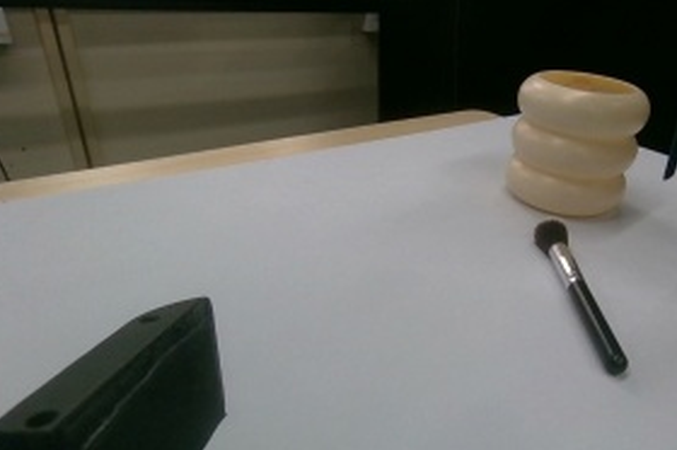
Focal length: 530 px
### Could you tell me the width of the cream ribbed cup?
About 0.099 m.

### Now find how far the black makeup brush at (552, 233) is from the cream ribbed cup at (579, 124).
About 0.088 m.

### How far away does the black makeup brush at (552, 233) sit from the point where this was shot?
About 0.371 m.

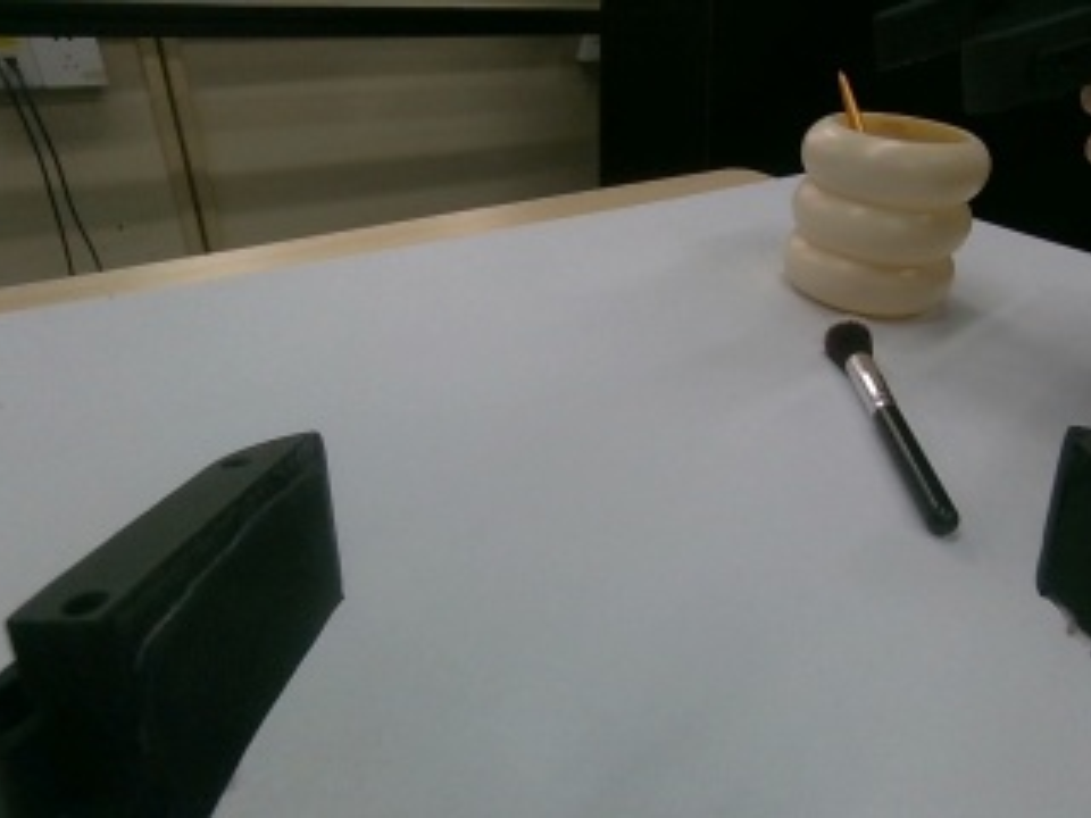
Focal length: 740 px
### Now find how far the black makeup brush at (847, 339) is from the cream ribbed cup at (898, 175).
About 0.093 m.

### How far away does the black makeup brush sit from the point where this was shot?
About 0.374 m.

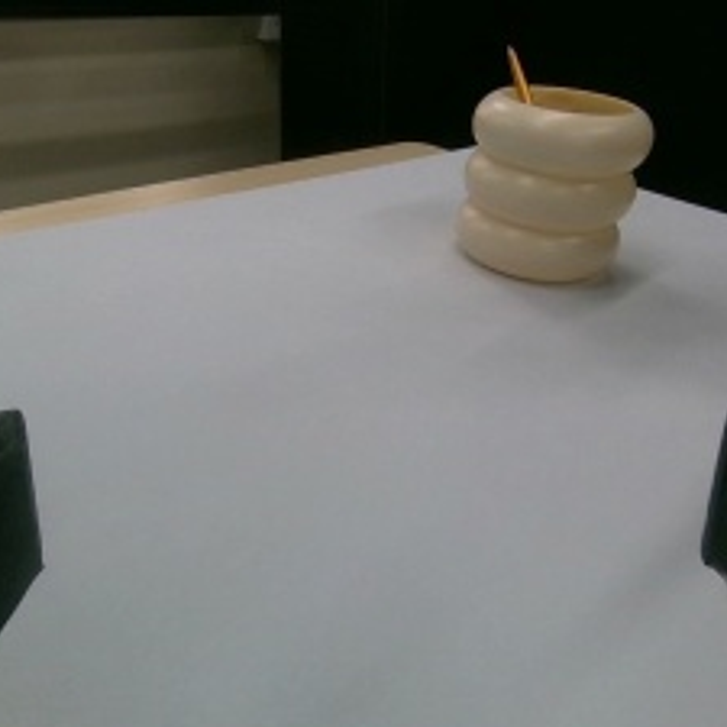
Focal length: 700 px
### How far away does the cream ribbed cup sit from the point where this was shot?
About 0.381 m.

